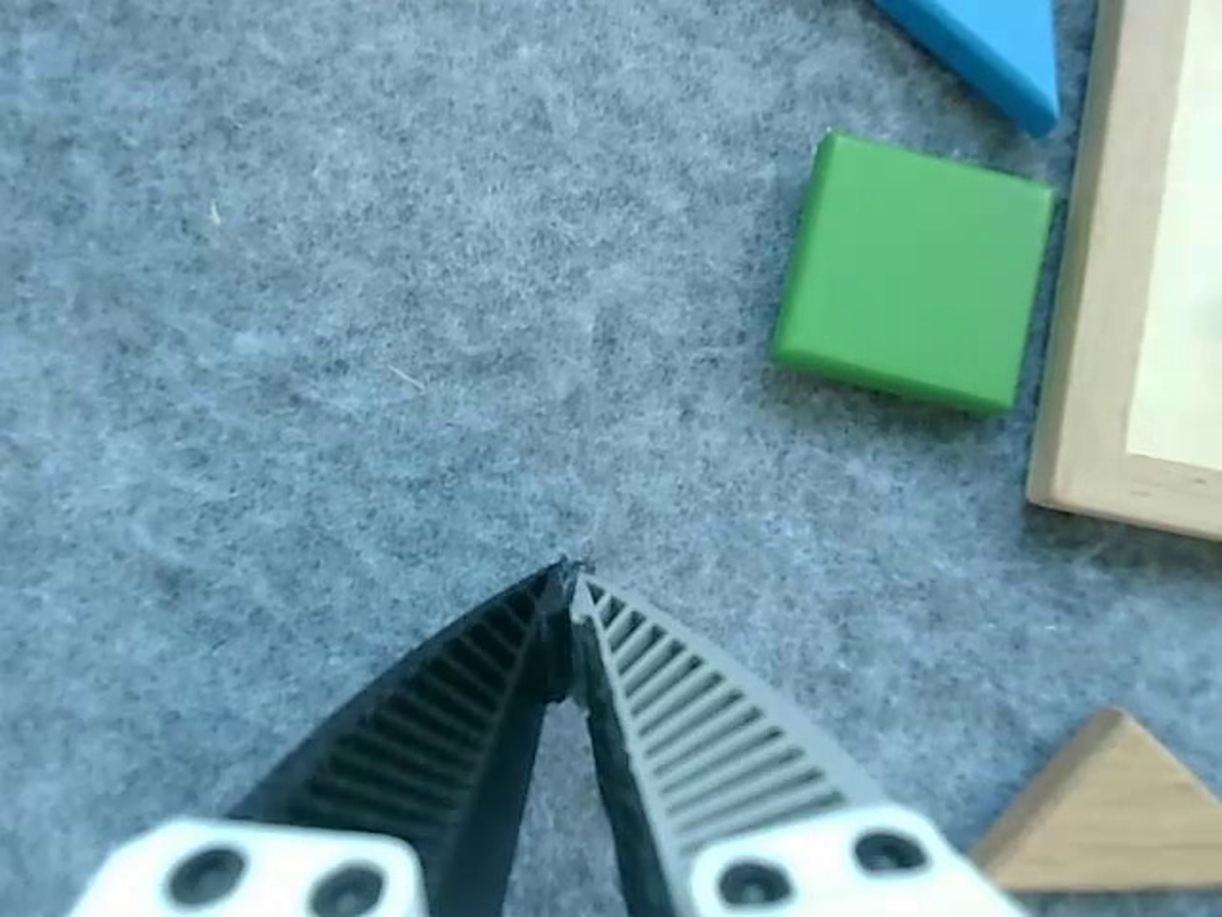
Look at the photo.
The green square at [915, 268] is approximately 0.036 m in width.
The Euclidean distance from the green square at [915, 268] to the tan triangle at [1098, 812] measures 0.081 m.
